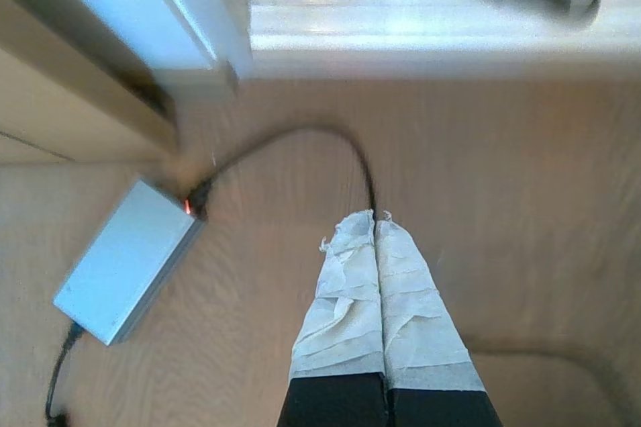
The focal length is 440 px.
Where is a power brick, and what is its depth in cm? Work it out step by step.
Location: (127, 262)
Opposite edges: (83, 327), (174, 198)
Size in the image = sqrt((174 - 83)^2 + (327 - 198)^2) = 158 px
Actual size: about 21.6 cm
Distance from the camera = focal length * actual size / size in the image = 440 * 21.6 / 158 = 60.2 cm
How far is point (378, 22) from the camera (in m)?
0.58
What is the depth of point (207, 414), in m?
0.64
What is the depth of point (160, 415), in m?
0.64
